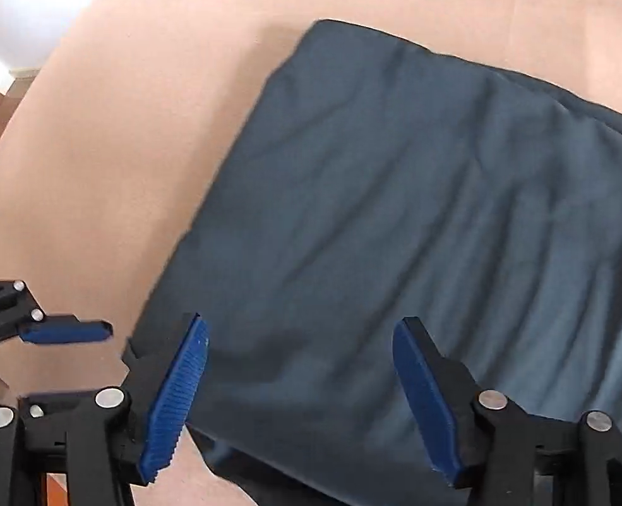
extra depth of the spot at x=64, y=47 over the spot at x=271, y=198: 16 cm
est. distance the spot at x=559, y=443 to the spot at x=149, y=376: 9 cm
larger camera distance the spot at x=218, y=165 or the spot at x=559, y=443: the spot at x=218, y=165
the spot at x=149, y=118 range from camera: 26 cm
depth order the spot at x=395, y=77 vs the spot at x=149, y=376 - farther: the spot at x=395, y=77
